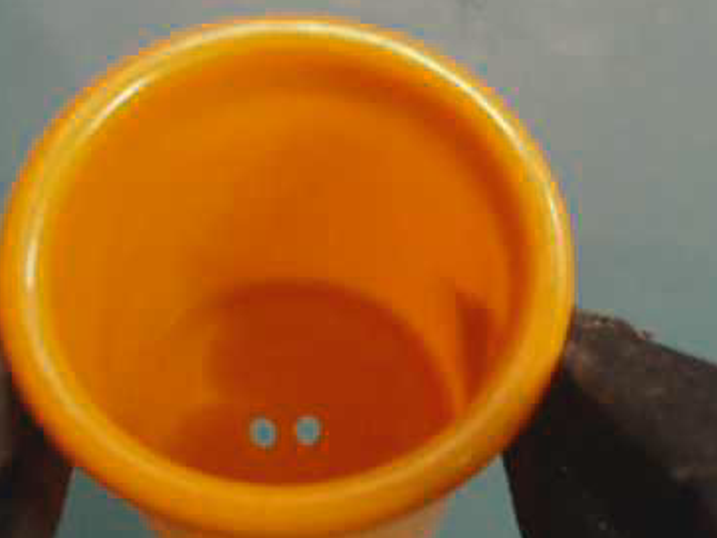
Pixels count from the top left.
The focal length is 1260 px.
Input: How much more remote from the camera is the spot at (670,301) than the spot at (309,121)? Reply in plain English.
Output: The spot at (670,301) is 84 mm farther back.
Input: What's the spatial distance between the spot at (309,121) and the spot at (218,127)? Reply in plain English.
Output: Roughly 10 mm in a straight line.
Input: Straight-line distance, the spot at (628,362) to the spot at (127,165)? Reply in plain English.
Output: Around 58 mm.
Input: What distance separates the spot at (218,127) from the camera? Reply in plain English.
Output: 144 mm.
